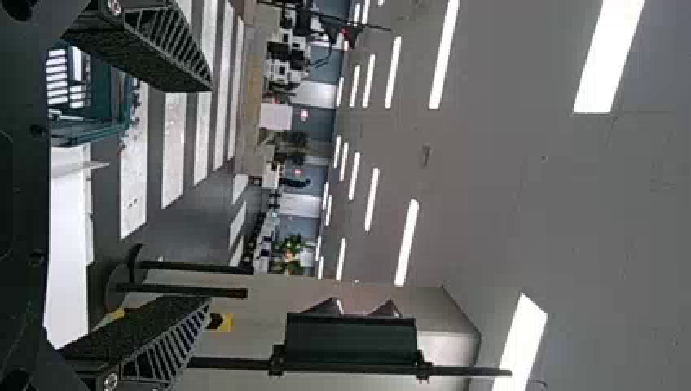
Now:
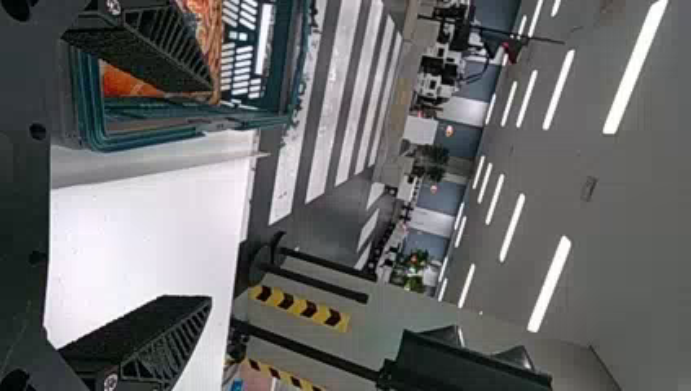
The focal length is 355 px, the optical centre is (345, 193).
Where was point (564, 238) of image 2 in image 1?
[413, 201]
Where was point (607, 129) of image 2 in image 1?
[431, 105]
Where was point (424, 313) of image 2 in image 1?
[305, 293]
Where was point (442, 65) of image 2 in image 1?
[289, 51]
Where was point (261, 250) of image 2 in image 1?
[116, 269]
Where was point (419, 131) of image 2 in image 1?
[275, 117]
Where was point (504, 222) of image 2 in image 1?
[364, 195]
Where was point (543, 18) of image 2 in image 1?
[373, 7]
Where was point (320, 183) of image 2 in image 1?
[176, 184]
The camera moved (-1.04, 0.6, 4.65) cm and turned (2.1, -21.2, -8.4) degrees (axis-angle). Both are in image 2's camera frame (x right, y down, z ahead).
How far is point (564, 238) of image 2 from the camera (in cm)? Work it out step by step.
In image 1: (413, 201)
Lens distortion: small
With the camera's turn undone = (413, 201) rotated by (-2.1, 21.2, 8.4) degrees = (564, 239)
Shift in y = 239 - 238 = 1 px, too small to triangulate
Depth by eye: about 393.0 cm
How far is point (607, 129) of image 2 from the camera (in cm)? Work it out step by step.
In image 1: (431, 105)
Lens distortion: small
With the camera's turn undone = (431, 105) rotated by (-2.1, 21.2, 8.4) degrees = (604, 130)
Shift in x = 604 - 607 = -3 px, too small to triangulate
Depth by eye: about 361.3 cm
